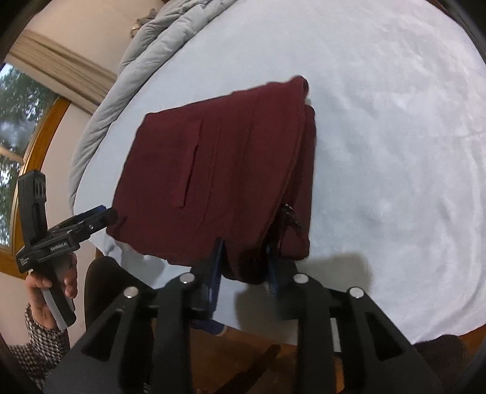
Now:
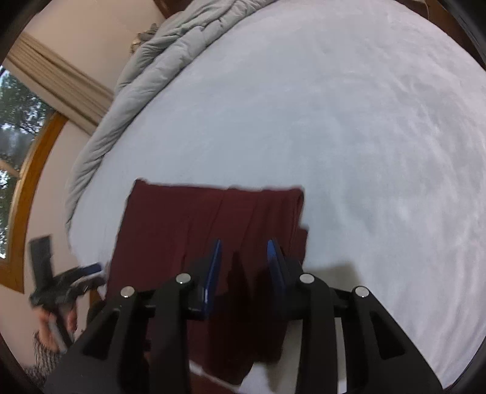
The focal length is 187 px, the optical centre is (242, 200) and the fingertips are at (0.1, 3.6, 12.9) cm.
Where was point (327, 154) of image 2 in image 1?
[324, 66]
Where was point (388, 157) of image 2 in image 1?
[378, 68]
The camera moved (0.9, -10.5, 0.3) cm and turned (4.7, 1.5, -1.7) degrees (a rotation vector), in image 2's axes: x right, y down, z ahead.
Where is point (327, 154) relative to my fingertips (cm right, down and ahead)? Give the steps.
Same point in image 1: (324, 66)
Lens distortion: too large to triangulate
Depth by eye ≈ 20.6 cm
Right of the camera ≈ 10.3 cm
Down from the camera ≈ -5.5 cm
Offset = (right, down, depth) - fingertips = (10.3, -5.5, 20.6) - (0.1, 3.6, 12.9) = (10.2, -9.1, 7.7) cm
Would closing now pinch that exact spot? no
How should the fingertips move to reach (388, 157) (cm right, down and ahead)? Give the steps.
Same point in image 1: (378, 68)
Lens distortion: too large to triangulate
Depth by eye ≈ 16.2 cm
Right of the camera ≈ 16.8 cm
Down from the camera ≈ -5.0 cm
Offset = (right, down, depth) - fingertips = (16.8, -5.0, 16.2) - (0.1, 3.6, 12.9) = (16.7, -8.6, 3.3) cm
Would closing now pinch that exact spot? no
